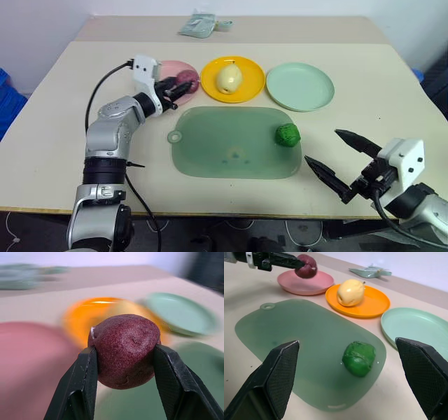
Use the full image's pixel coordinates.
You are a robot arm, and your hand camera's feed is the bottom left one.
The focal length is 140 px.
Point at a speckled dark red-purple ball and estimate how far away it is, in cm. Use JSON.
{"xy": [124, 350], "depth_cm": 8.7}
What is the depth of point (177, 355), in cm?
7.7
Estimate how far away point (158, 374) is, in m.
0.084
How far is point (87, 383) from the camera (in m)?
0.068
